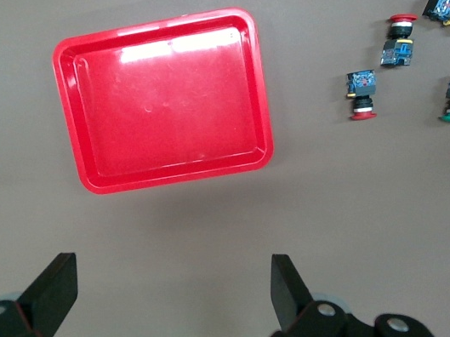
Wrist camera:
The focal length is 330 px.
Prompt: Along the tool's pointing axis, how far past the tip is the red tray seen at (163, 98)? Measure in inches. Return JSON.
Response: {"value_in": 16.1}

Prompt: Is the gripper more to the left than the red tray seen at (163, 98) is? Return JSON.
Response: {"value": false}

